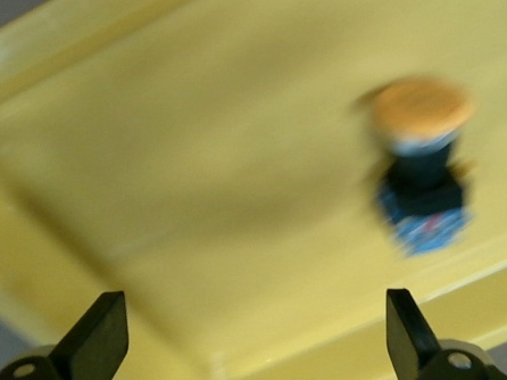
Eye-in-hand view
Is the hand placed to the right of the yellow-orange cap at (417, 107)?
no
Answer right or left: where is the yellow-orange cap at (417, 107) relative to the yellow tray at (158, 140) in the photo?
right
